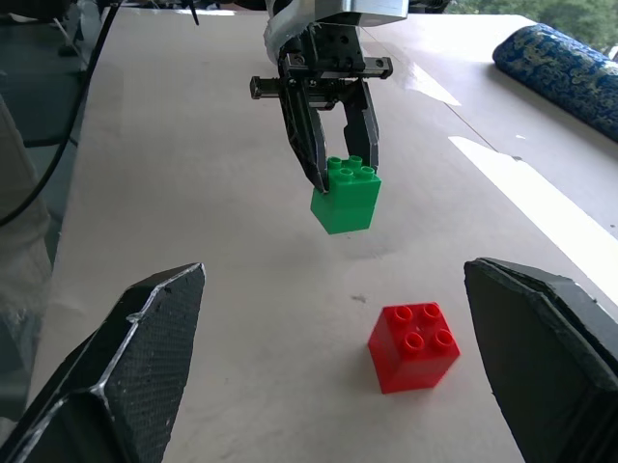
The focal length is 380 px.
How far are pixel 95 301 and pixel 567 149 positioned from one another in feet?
1.473

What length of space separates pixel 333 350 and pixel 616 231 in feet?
0.845

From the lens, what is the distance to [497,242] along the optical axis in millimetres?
277

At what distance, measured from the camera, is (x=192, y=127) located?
1.136ft

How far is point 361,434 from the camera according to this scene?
0.177m

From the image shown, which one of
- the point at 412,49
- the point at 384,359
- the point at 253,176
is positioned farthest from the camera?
the point at 412,49

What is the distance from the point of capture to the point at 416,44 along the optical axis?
0.573 m

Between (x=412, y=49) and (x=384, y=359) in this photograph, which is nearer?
(x=384, y=359)

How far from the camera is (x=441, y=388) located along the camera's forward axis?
19.6 cm

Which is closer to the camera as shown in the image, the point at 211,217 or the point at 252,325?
the point at 252,325

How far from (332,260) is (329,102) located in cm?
10.4

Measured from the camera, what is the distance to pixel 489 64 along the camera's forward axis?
0.550m

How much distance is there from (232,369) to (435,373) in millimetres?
99

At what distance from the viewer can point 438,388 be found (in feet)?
0.642

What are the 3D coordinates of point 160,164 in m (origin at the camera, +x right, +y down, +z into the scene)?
(-0.115, -0.054, 0.307)

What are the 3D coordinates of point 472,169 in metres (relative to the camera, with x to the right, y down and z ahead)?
(0.154, -0.056, 0.345)

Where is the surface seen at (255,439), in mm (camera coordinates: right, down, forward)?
(-22, 94, 171)

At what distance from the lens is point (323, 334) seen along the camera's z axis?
0.694 feet

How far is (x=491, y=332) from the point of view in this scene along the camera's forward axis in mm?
87

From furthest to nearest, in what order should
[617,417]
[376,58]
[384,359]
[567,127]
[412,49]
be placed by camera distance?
[412,49], [567,127], [376,58], [384,359], [617,417]

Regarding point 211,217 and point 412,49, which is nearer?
point 211,217

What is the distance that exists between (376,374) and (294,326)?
5.1cm

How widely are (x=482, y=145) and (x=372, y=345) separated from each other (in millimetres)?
271
